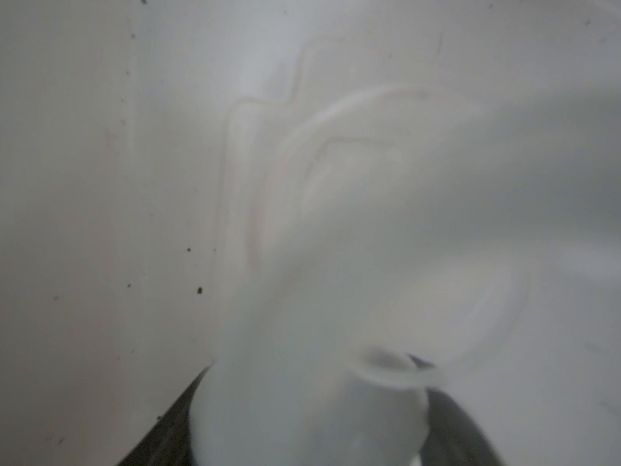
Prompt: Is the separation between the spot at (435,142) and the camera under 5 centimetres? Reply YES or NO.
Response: NO.

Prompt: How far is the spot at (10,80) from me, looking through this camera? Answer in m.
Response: Approximately 0.083 metres.

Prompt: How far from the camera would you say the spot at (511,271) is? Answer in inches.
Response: Approximately 3.7 inches.

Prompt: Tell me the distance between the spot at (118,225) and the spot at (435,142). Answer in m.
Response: Approximately 0.113 metres.

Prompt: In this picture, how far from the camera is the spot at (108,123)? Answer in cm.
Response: Approximately 8.6 centimetres.

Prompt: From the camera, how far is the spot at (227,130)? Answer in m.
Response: Approximately 0.084 metres.

